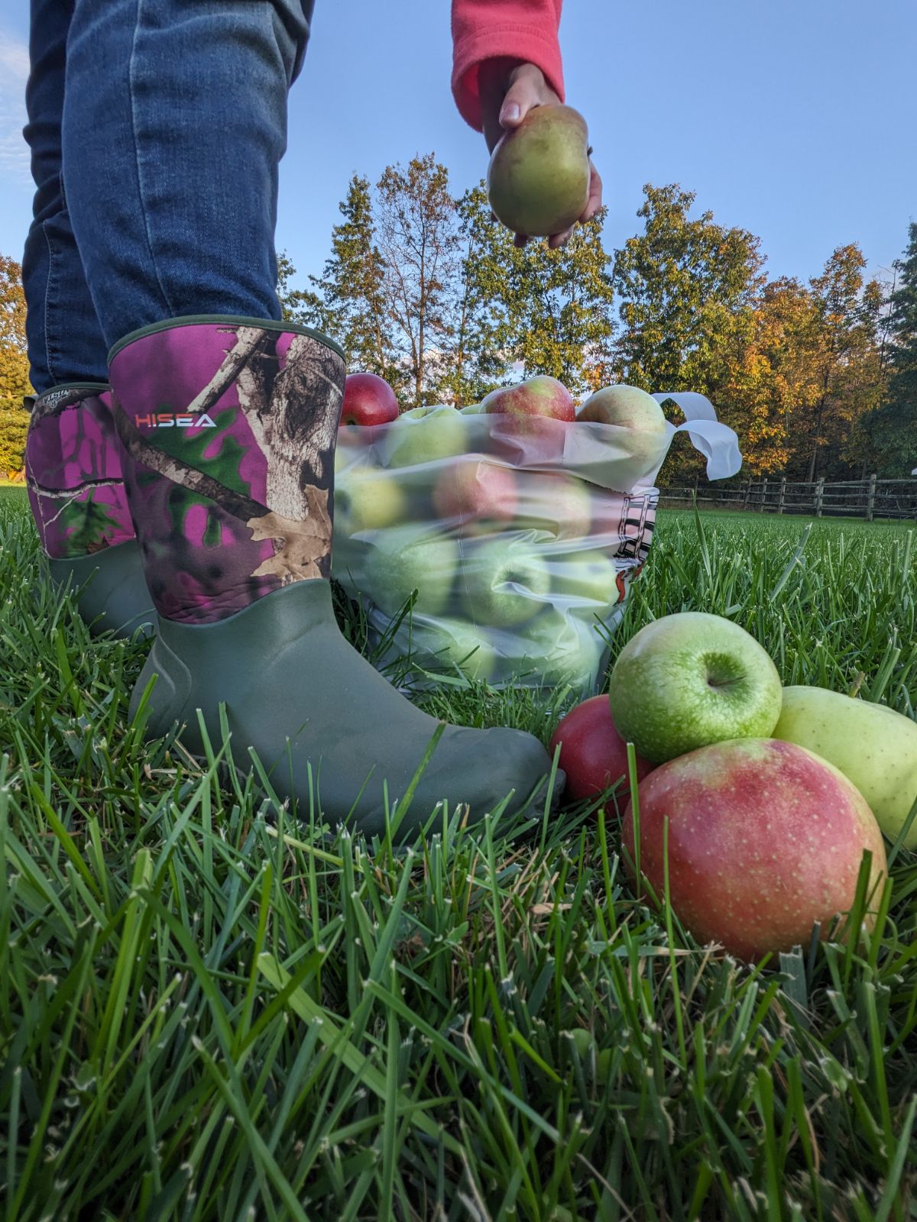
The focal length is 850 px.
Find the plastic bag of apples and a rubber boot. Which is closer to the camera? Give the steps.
Plastic bag of apples: pixel (505, 525), depth ~ 67.7 cm
Rubber boot: pixel (272, 580), depth ~ 50.3 cm
Depths: 50.3 < 67.7
Answer: rubber boot
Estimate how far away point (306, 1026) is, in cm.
29.2
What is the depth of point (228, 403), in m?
0.483
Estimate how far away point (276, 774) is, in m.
0.478
